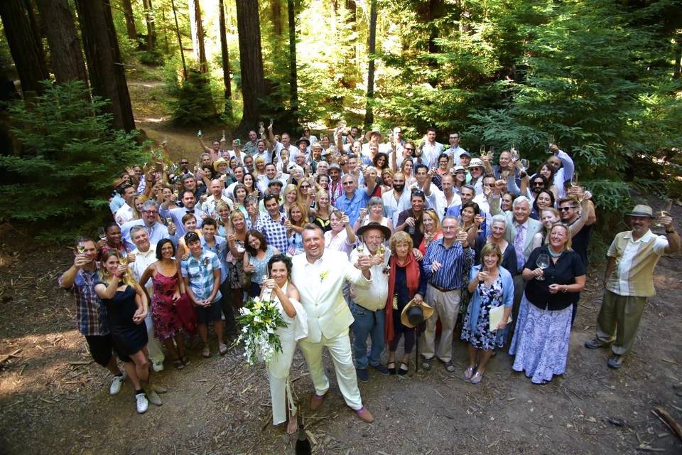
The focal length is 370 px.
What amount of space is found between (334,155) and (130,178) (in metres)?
4.54

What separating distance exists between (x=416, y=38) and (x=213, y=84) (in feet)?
37.4

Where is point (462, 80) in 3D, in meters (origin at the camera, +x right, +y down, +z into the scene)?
(3.79, -4.56, 11.35)

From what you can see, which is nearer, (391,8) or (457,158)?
(457,158)

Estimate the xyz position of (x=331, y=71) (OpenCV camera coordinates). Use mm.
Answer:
(-484, -7868, 18422)

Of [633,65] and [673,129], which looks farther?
[673,129]

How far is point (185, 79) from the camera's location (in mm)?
18578

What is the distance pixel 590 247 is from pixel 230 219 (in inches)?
307

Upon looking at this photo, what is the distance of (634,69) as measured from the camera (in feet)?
26.5

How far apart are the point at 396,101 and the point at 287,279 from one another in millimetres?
9580

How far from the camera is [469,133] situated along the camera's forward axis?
390 inches

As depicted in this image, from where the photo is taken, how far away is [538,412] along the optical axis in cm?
455

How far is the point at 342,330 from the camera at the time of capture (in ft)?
13.8

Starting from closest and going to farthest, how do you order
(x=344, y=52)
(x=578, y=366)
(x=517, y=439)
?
(x=517, y=439)
(x=578, y=366)
(x=344, y=52)

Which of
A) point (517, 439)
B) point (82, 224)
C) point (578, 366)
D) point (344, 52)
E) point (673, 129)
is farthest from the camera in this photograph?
point (344, 52)

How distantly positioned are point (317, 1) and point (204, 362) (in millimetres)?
22148

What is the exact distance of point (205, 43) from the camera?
2667 cm

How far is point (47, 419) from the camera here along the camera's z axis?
15.5 feet

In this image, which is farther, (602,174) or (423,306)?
(602,174)

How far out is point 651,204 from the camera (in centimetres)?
1097

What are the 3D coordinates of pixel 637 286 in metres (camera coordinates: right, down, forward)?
(4.07, 0.81, 5.02)

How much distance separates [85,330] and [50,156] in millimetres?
5388

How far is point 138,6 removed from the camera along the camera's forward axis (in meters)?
29.3
